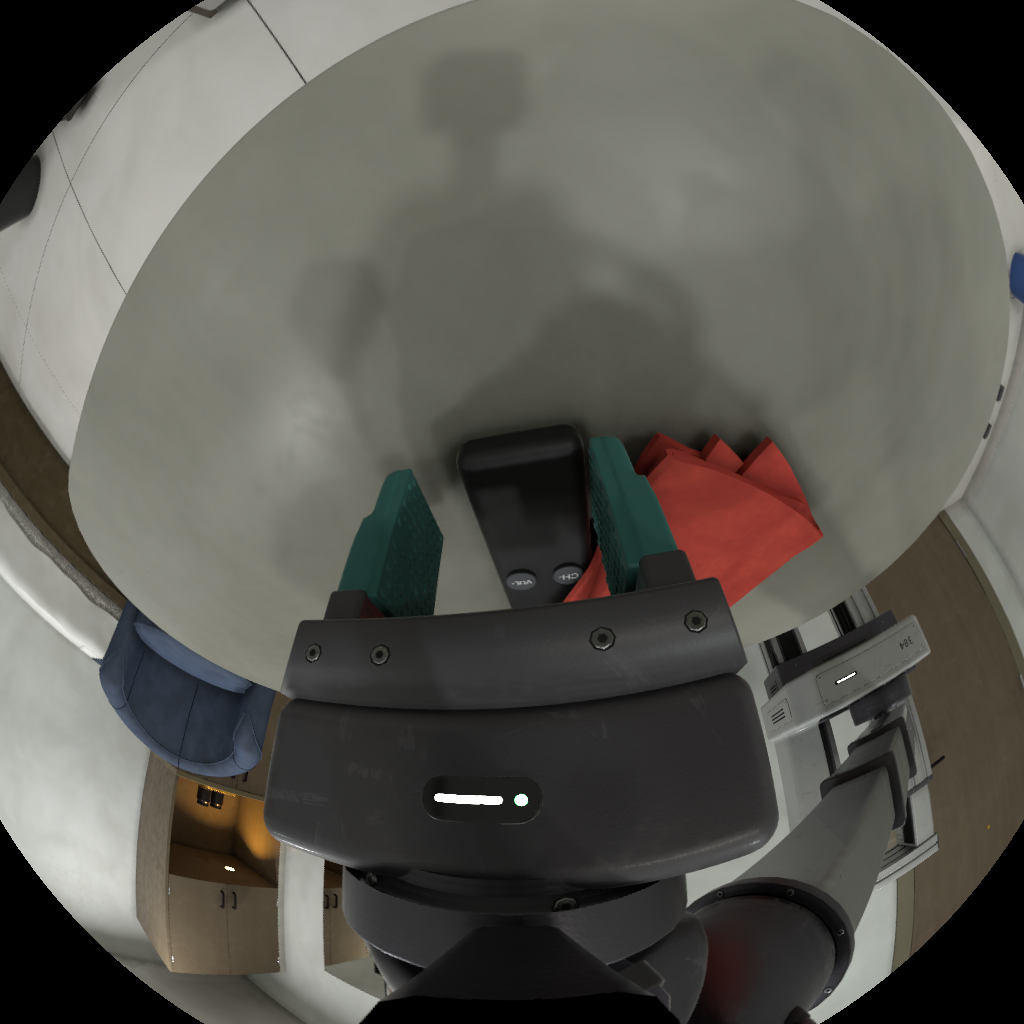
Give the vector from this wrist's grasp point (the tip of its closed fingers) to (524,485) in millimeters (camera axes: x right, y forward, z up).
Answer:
(6, -3, 3)

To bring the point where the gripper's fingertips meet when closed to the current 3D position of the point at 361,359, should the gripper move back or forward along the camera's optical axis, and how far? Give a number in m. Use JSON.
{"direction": "back", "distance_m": 0.022}

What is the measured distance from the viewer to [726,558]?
0.513ft

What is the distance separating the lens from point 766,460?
0.402 feet

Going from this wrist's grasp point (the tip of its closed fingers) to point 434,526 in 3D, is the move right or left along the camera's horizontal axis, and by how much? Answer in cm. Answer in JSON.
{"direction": "left", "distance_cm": 2.9}

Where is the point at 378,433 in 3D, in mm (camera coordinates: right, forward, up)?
(-52, 131, 30)

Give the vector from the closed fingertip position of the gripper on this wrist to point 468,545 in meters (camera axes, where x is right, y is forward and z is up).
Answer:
(-0.020, 0.046, -0.023)

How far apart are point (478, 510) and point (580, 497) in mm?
39

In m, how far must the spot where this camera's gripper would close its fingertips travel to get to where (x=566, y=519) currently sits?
0.027

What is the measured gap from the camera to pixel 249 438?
128 millimetres

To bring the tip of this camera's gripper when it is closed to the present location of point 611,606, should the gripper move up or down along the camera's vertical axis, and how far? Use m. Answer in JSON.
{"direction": "down", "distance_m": 0.025}

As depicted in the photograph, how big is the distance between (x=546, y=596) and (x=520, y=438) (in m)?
0.090

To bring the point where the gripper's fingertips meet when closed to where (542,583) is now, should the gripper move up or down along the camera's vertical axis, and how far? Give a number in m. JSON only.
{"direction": "down", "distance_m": 0.041}

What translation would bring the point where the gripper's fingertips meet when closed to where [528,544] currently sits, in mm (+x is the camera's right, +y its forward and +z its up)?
(8, 20, -21)

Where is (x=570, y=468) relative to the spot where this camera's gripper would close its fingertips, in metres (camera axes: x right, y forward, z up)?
(0.022, -0.008, 0.008)

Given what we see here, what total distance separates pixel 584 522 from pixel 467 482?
0.164 ft

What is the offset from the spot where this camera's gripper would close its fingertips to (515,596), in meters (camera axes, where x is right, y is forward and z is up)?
(0.003, 0.048, -0.050)

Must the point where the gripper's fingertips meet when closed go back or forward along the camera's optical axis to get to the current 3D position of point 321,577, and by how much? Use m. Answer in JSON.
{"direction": "forward", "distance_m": 0.068}

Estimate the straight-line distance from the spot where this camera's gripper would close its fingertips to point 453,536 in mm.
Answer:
53

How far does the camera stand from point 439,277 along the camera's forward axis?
0.092 meters
